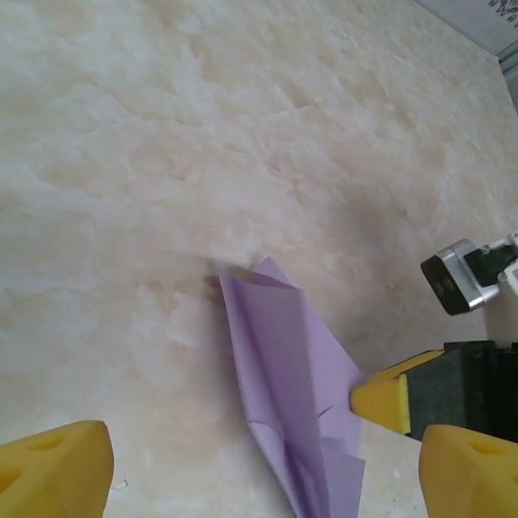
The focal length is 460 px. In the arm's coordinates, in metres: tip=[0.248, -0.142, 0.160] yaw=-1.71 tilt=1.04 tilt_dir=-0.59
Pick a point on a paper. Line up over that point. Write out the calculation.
Paper: pixel (297, 374)
Where the gripper would land: (66, 467)
Gap right in the picture ≈ 0.105 m
Gap up in the picture ≈ 0.052 m
Picture right, in the arm's axes = (cos(yaw), sin(yaw)) = (cos(-1.71), sin(-1.71)) = (-0.139, -0.990)
Picture up, in the arm's axes = (-sin(yaw), cos(yaw)) = (0.990, -0.139)
Move = gap right · picture right + gap up · picture up = 0.105 · (-0.139, -0.990) + 0.052 · (0.990, -0.139) = (0.037, -0.111) m
Target = tip + move = (0.248, -0.142) + (0.037, -0.111) = (0.285, -0.253) m
Distance to move = √(0.037² + (-0.111)²) = 0.117 m
Lined up before moving (within 0.02 m)? 0.117 ≥ 0.02, so no
